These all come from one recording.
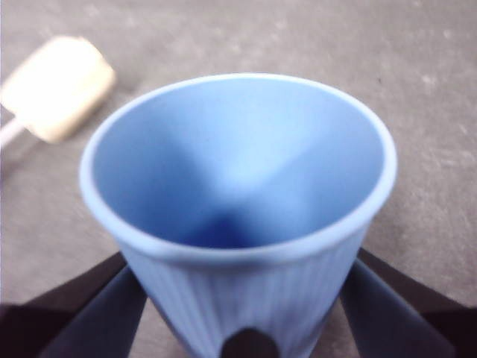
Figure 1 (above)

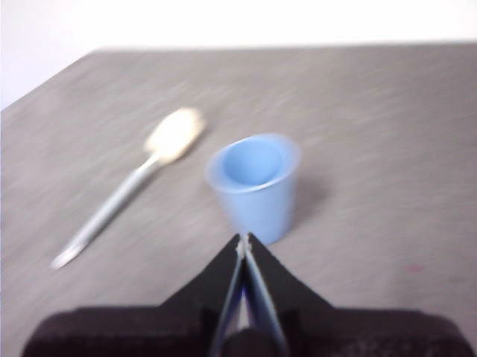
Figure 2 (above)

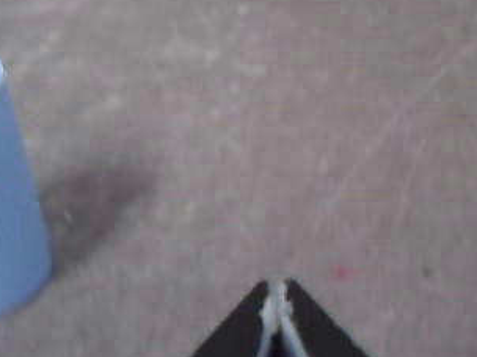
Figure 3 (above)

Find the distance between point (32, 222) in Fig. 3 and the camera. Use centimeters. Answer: 32
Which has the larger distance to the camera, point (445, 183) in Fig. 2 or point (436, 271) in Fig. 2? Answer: point (445, 183) in Fig. 2
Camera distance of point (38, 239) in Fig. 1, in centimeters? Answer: 21
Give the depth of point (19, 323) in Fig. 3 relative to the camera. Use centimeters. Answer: 33
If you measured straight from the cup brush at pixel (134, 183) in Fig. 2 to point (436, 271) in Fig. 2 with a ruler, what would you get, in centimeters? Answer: 41
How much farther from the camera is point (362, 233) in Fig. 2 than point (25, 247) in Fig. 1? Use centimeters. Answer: 18
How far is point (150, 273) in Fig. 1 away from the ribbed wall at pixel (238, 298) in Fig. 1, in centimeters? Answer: 2
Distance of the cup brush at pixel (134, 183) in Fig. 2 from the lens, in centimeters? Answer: 51
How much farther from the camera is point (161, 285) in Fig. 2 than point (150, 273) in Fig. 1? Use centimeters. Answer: 31
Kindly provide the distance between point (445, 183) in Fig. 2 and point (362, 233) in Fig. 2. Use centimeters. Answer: 13
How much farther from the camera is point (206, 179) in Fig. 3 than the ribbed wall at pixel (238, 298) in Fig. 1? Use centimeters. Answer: 33
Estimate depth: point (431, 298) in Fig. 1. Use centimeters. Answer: 9
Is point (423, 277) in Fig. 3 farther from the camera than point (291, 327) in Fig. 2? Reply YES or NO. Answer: YES
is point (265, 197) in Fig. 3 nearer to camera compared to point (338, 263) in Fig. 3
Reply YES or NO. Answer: NO
